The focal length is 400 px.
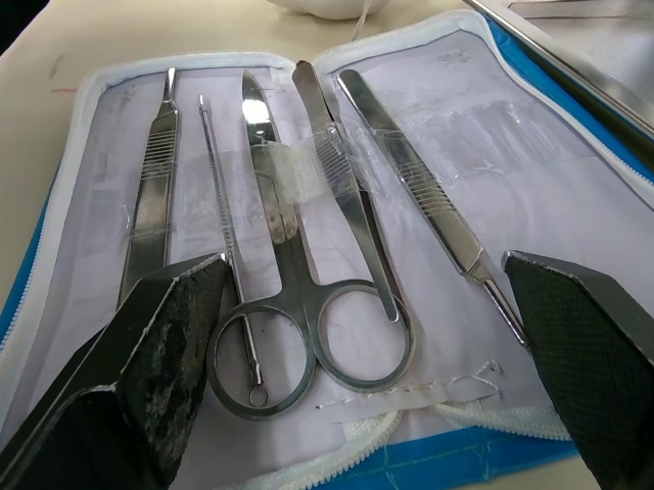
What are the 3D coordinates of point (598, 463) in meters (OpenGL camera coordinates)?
(0.045, -0.037, -0.066)

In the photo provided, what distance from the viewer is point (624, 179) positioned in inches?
4.68

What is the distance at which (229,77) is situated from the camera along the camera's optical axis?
6.81 inches

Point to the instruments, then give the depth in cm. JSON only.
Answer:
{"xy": [296, 224], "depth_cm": 11.5}

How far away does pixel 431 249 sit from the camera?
0.109 metres

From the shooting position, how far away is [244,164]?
0.133 metres

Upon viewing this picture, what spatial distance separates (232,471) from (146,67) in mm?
169

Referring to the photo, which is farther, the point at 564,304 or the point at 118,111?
the point at 118,111

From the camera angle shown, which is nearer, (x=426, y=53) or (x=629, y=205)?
(x=629, y=205)

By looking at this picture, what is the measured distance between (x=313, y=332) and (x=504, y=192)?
7.2 cm

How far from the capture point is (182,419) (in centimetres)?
7.0

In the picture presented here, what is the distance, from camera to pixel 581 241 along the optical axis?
0.353 feet

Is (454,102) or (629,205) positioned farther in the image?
(454,102)

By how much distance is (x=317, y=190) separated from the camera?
0.405 ft

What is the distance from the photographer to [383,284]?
10.3 centimetres

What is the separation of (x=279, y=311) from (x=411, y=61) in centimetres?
13.4

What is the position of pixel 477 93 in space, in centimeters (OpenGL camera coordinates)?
(5.9, 5.8, -15.5)

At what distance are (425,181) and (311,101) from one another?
0.058 m
